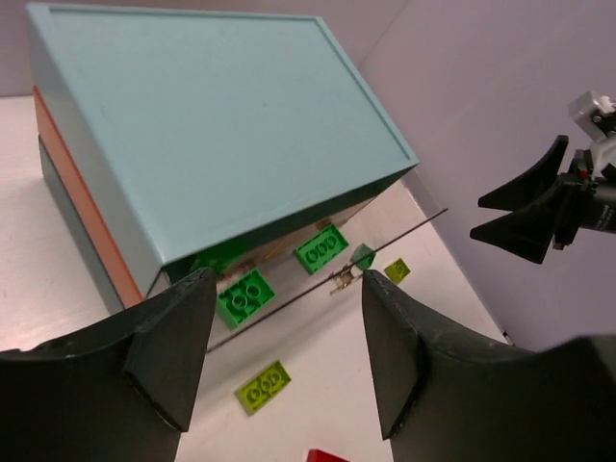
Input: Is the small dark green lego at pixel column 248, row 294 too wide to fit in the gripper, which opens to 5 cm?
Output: no
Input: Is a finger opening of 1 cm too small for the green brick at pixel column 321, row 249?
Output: yes
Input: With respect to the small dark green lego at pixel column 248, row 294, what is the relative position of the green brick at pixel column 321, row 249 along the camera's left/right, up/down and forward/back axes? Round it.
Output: right: 7 cm, up: 4 cm, forward: 7 cm
